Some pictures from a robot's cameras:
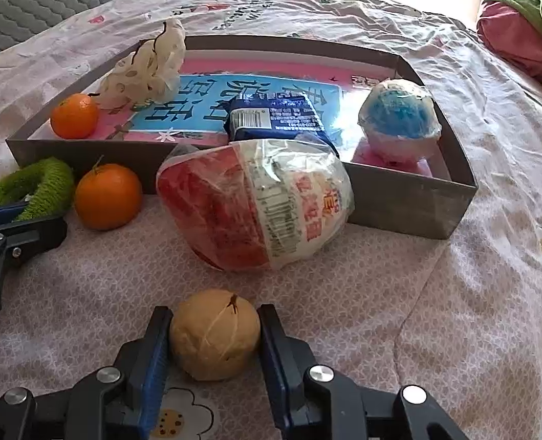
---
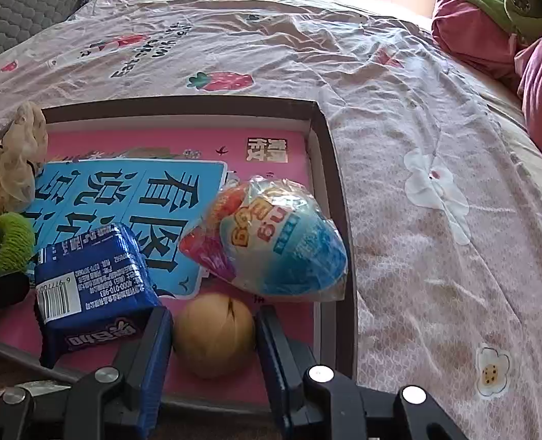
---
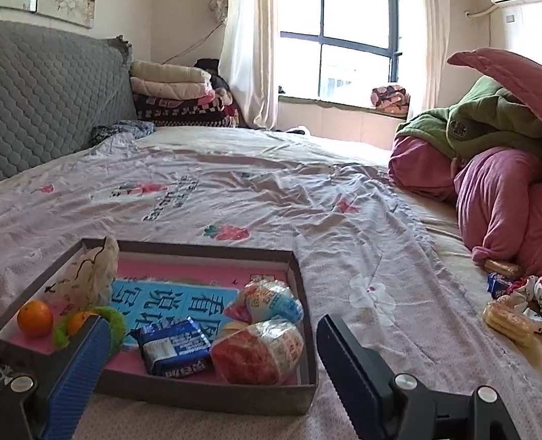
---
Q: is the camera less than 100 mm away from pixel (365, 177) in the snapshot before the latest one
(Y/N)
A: N
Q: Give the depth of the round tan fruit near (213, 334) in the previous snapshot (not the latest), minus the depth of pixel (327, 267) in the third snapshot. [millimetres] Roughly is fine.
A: -349 mm
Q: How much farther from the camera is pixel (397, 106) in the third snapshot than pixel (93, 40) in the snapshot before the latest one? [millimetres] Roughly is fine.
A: 2284 mm
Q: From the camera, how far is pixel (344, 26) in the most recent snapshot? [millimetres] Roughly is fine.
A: ~3054 mm
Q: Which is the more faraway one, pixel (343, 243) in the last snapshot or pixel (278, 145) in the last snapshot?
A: Pixel (278, 145) in the last snapshot
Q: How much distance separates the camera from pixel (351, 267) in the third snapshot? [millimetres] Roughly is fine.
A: ~446 mm
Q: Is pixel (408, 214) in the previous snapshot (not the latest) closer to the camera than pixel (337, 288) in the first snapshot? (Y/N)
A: N
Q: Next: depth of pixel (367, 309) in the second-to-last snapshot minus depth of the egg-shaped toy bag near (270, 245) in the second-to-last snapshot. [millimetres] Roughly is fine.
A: ~37 mm
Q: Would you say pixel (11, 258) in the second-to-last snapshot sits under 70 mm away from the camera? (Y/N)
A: N
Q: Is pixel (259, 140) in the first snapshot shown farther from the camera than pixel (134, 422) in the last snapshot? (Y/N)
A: N
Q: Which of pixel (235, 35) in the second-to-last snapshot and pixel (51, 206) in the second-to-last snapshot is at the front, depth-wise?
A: Pixel (51, 206) in the second-to-last snapshot
